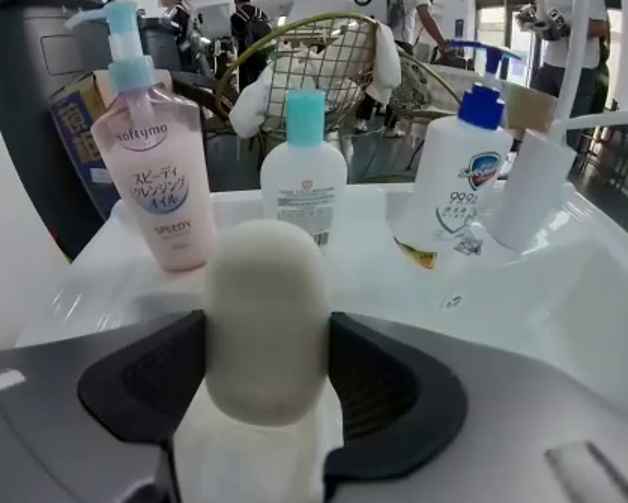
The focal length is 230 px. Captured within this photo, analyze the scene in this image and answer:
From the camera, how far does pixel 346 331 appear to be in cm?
8.8

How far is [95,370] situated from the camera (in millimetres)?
41

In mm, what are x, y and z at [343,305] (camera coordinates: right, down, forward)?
(25, 45, 195)

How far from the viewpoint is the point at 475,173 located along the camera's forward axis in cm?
15.1

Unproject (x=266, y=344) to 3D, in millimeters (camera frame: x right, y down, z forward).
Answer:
(-18, 39, 92)

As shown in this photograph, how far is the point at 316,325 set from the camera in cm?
9.7

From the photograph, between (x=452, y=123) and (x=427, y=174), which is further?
(x=427, y=174)

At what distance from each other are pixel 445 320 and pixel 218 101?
71.2cm

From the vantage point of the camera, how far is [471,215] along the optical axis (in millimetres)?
185

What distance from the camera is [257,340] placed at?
0.091m

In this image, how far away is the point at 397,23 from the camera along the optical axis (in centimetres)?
129.2

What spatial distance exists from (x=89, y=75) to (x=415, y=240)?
69.5 centimetres

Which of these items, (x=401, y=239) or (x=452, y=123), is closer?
(x=452, y=123)

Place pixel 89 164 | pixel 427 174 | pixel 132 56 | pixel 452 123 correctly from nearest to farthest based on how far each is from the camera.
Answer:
pixel 132 56 → pixel 452 123 → pixel 427 174 → pixel 89 164

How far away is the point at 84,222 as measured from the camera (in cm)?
47.1

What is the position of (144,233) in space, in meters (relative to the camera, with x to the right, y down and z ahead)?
(-0.129, -0.009, 0.145)

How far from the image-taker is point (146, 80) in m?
0.083

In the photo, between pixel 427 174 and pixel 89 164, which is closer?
pixel 427 174

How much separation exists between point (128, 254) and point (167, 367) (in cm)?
17.2

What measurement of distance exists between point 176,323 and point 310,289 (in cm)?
5.4

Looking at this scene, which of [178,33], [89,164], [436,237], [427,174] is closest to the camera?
[427,174]

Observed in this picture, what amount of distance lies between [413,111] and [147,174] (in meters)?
1.096

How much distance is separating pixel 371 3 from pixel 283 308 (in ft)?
7.449
